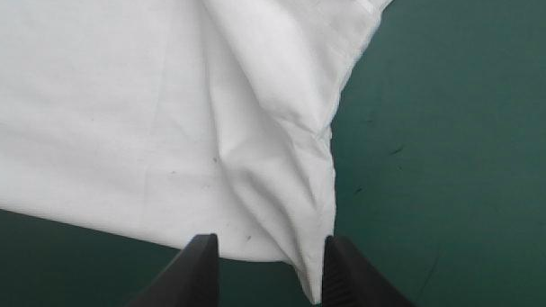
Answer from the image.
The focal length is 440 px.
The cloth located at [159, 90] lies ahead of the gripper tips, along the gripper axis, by 0.162 m.
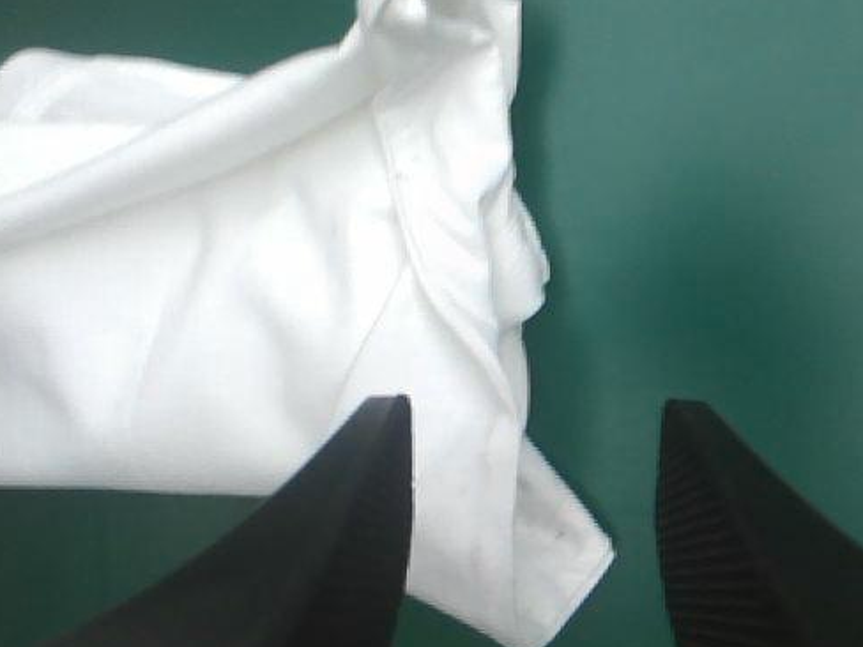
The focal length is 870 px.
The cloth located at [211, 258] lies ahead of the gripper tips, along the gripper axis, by 0.142 m.
